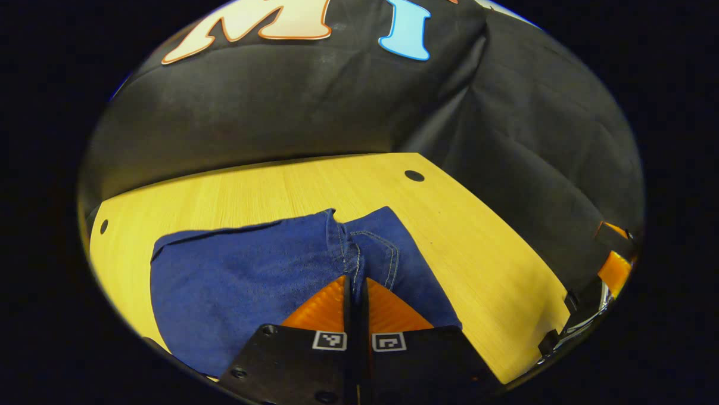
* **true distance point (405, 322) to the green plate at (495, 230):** No green plate in view
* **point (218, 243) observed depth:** 17 centimetres
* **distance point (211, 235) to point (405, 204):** 31 centimetres
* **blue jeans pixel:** (248, 280)
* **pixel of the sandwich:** Not in the image
